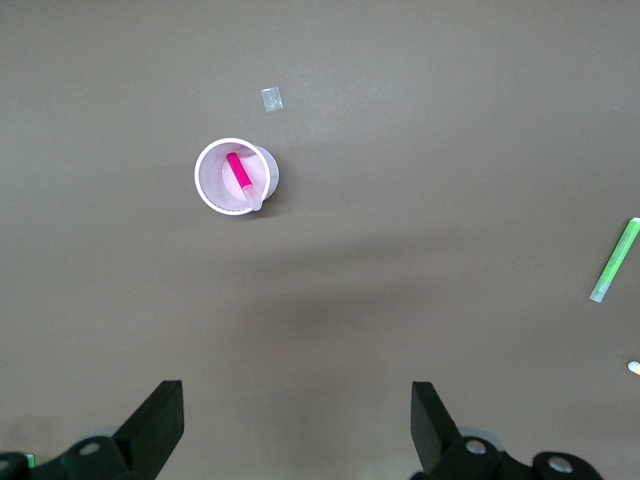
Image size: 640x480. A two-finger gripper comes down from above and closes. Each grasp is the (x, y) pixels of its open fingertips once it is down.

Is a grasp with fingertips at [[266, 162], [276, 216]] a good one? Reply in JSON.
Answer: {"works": false, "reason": "slips"}

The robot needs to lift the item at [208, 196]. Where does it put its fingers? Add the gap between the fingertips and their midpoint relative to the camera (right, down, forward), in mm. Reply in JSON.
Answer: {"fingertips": [[243, 229], [247, 164]], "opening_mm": 79, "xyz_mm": [-95, -58, 476]}

